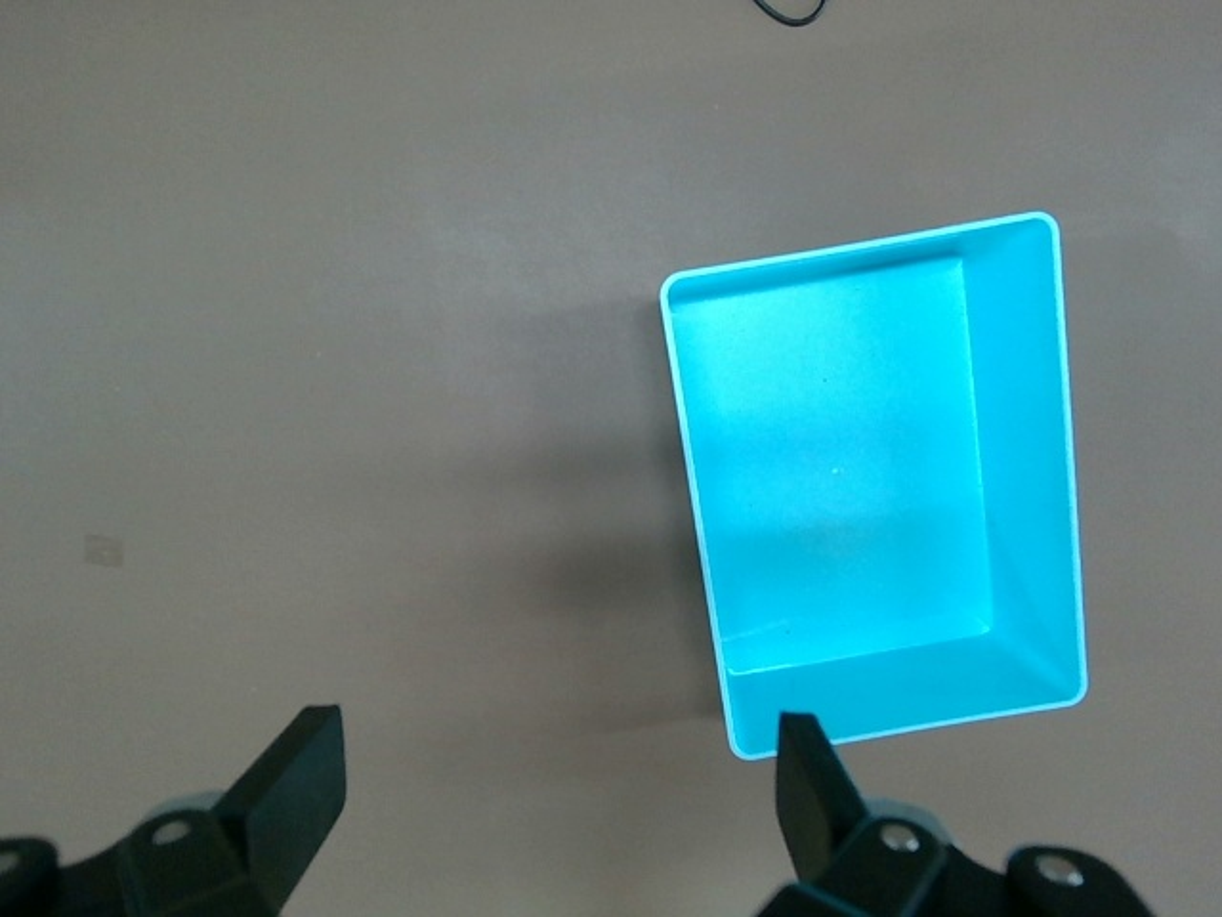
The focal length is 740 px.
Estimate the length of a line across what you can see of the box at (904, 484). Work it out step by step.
Real size ≈ 25.3 cm
Edges: (695, 517), (1074, 458)
Size in the image = sqrt((1074 - 695)^2 + (517 - 458)^2) = 384 px
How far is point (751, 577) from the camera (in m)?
0.57
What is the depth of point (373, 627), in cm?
57.7
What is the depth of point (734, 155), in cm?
52.4
